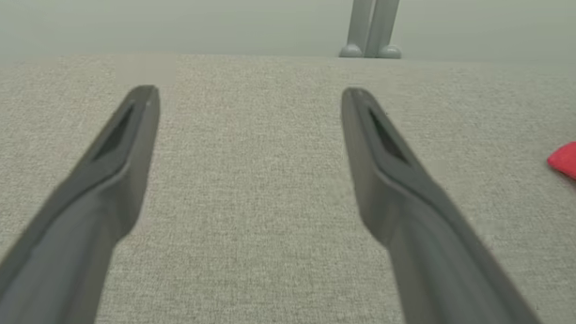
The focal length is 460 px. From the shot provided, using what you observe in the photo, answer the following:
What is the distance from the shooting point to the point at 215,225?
29.5 centimetres

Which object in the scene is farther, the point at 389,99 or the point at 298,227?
the point at 389,99

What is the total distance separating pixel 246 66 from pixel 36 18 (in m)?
0.489

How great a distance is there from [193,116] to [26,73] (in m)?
0.202

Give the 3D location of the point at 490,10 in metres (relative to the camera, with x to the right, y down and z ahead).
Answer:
(0.347, -0.258, 0.787)

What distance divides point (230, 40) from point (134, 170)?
0.730 meters

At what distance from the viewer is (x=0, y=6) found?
2.294 feet

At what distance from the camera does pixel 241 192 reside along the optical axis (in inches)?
12.47

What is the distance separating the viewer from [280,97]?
412 millimetres

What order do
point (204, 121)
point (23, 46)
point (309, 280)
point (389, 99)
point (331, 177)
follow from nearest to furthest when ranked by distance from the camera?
point (309, 280)
point (331, 177)
point (204, 121)
point (389, 99)
point (23, 46)

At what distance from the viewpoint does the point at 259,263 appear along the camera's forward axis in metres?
0.278

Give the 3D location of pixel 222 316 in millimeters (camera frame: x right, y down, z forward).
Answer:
(-35, 79, 254)

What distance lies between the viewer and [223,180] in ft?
1.060

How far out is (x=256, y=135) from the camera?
0.363 m

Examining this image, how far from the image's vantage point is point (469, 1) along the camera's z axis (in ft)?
2.535

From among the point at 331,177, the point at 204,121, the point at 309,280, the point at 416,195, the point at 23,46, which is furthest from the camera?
the point at 23,46

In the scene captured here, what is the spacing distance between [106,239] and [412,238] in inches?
1.98

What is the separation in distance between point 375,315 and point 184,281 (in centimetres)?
10.3

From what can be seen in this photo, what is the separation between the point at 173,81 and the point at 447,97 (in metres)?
0.256

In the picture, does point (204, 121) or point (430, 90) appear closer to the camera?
point (204, 121)

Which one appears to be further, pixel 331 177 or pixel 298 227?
pixel 331 177

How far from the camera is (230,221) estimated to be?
0.977 feet

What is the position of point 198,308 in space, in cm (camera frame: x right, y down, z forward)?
(-4.7, 7.7, 25.6)
